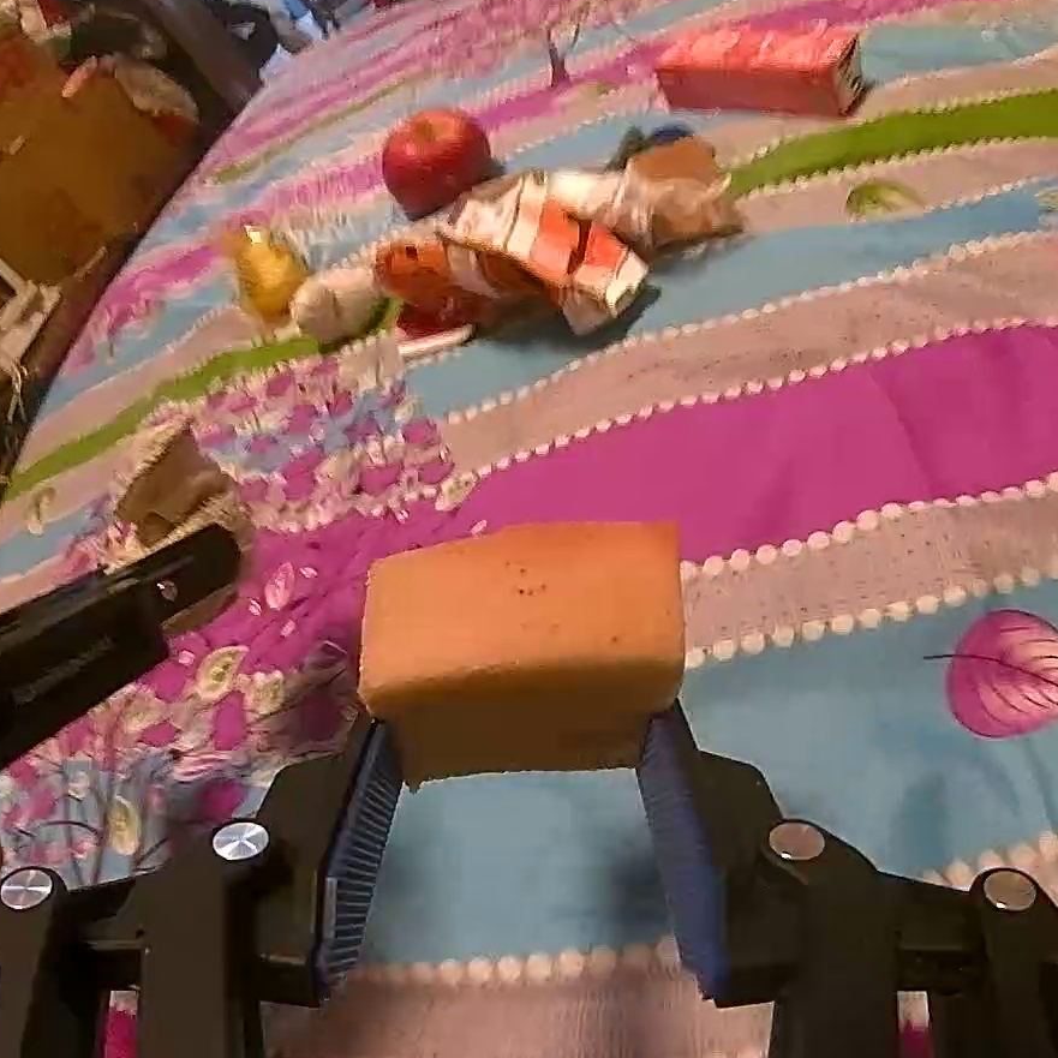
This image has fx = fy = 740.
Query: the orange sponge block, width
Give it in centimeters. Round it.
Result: about 5 cm
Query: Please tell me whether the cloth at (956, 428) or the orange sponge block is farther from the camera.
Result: the cloth
